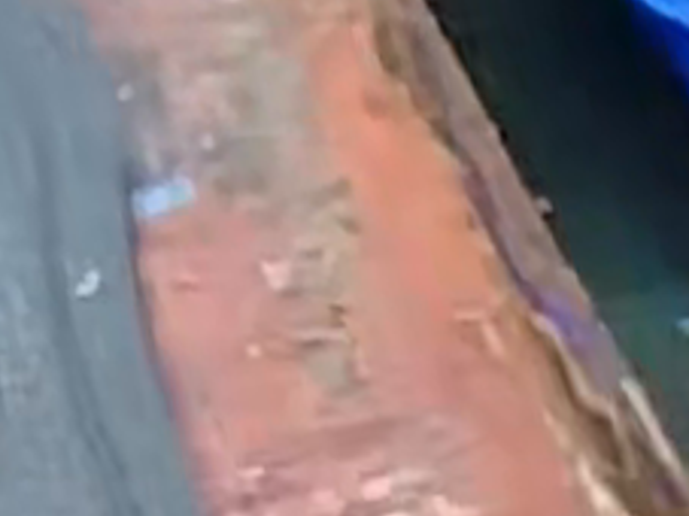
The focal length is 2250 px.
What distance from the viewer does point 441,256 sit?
420mm

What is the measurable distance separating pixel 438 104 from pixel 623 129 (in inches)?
42.09

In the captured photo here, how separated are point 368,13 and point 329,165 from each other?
1.94 inches

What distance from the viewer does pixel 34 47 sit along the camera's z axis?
18.17 inches

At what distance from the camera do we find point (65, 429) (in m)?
0.385

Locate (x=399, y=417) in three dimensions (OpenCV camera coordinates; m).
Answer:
(0.009, 0.028, 0.392)

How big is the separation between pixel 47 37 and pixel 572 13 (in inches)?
42.32

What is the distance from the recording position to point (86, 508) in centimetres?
36.9

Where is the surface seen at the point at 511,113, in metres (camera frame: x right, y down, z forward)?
(0.110, -0.096, 1.513)

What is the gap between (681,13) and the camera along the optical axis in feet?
4.902

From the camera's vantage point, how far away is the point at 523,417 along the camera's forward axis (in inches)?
15.46

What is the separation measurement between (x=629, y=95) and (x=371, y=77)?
3.572ft

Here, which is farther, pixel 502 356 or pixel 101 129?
pixel 101 129

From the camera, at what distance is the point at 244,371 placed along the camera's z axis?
1.335 feet

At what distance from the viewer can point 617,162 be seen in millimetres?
1521

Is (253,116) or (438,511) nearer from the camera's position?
(438,511)

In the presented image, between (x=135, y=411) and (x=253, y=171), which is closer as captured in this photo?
(x=135, y=411)

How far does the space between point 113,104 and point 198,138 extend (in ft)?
0.065

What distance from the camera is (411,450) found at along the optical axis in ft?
1.269

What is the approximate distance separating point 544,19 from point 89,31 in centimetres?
105.8

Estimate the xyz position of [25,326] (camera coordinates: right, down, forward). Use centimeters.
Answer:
(-5.8, 1.2, 40.7)
